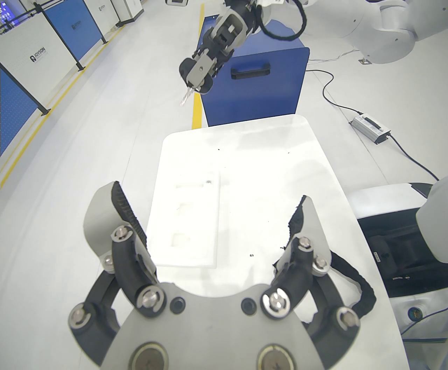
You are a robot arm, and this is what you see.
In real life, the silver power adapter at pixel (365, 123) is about 28 centimetres long.
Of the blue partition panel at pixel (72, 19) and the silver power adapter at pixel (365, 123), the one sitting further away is the blue partition panel.
